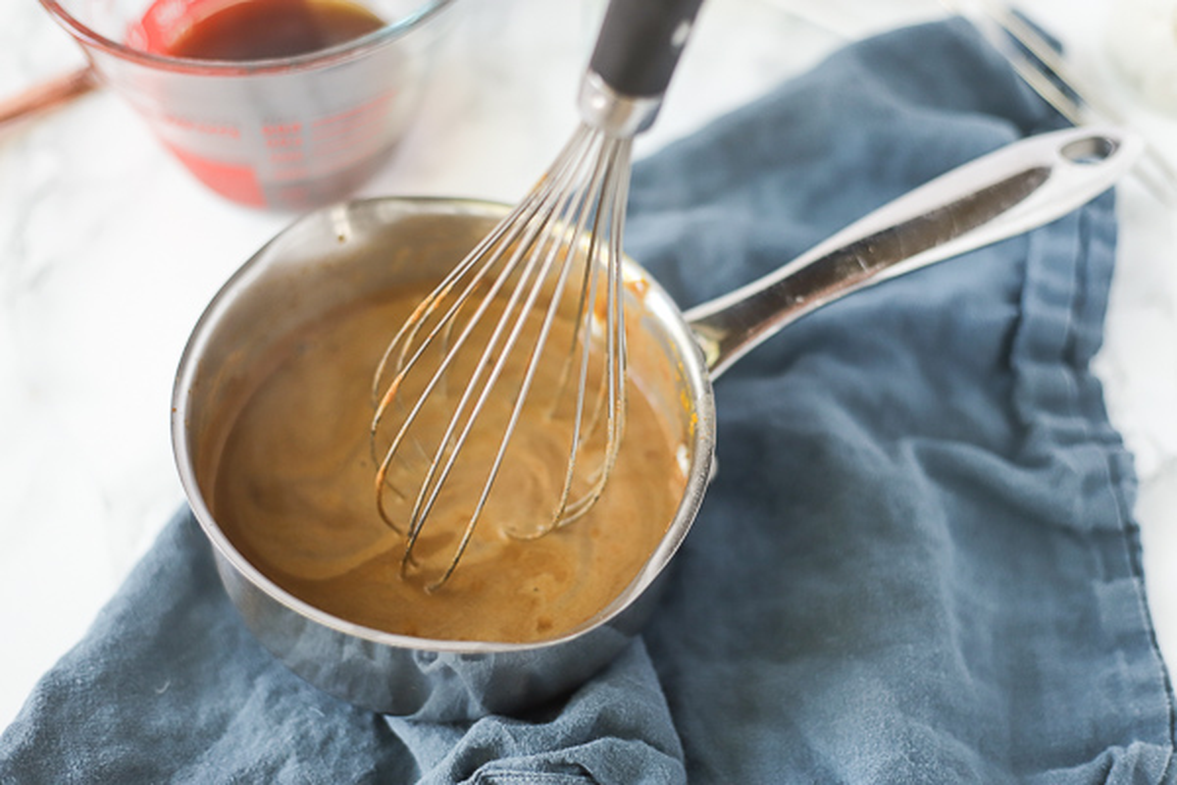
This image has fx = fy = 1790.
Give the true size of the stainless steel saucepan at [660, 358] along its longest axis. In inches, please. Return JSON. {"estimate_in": 12.1}
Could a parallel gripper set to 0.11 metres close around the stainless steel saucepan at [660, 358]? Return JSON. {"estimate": false}
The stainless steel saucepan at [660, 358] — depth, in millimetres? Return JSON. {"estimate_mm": 551}
